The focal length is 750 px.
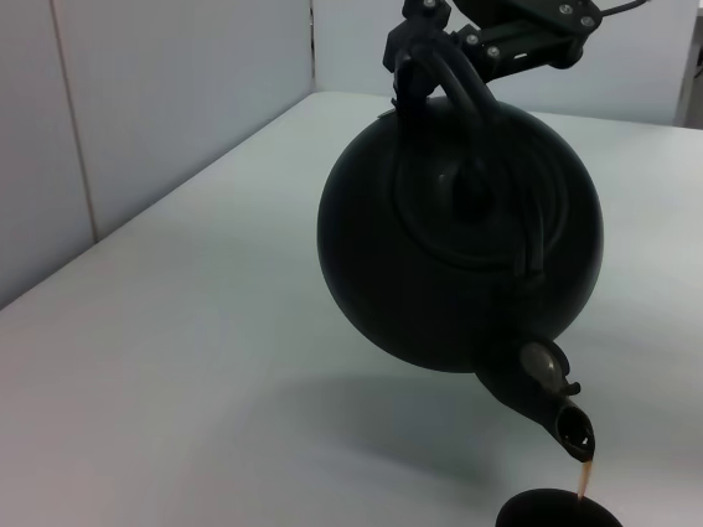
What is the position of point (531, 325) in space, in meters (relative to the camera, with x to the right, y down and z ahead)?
(0.074, 0.026, 0.312)

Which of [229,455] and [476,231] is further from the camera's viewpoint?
[229,455]

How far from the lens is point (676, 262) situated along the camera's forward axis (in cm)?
53.6

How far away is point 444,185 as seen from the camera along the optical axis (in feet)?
1.053

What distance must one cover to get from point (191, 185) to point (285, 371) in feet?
0.931

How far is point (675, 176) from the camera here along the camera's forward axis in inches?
26.19

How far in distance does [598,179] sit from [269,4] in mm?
364

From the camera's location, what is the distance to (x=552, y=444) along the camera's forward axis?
379mm

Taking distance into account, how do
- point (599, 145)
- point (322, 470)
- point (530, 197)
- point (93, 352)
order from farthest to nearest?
point (599, 145) → point (93, 352) → point (322, 470) → point (530, 197)

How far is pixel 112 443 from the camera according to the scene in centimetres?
38.2

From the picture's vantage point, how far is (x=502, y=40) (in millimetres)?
335

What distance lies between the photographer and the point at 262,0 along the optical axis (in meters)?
0.745

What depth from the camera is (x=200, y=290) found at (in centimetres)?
50.8

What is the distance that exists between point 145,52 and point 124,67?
0.094 feet

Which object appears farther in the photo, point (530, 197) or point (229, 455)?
point (229, 455)

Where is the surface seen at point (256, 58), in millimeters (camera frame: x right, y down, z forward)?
(-95, -204, 752)

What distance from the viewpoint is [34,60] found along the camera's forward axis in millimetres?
485

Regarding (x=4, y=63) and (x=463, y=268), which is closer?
(x=463, y=268)

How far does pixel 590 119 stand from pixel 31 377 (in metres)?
0.608

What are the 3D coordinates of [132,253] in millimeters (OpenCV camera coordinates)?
(-161, -7, 554)

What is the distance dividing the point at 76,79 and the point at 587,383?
387 millimetres

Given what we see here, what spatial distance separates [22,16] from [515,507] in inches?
15.87

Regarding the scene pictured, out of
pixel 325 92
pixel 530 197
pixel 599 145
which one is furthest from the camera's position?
pixel 325 92
